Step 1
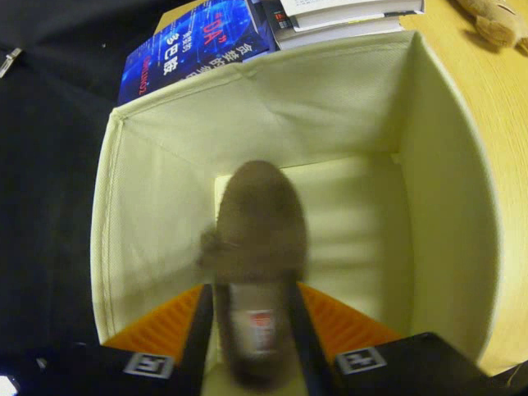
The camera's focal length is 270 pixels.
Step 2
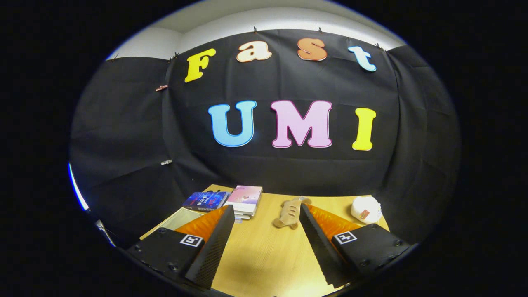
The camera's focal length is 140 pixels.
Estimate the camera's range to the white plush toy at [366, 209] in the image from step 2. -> 17.0 inches.
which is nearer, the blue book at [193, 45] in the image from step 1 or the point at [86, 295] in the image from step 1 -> The blue book at [193, 45] in the image from step 1.
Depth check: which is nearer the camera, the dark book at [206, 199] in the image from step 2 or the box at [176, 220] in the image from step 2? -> The box.
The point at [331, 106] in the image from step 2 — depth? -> 27.1 inches.
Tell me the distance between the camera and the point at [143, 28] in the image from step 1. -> 21.6 inches.
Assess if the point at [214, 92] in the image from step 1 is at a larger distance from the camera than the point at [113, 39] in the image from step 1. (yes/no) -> No.
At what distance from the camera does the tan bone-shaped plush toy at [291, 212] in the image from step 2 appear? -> 22.6 inches.
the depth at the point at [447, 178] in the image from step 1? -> 4.6 inches.
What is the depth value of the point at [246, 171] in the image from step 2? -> 36.1 inches.
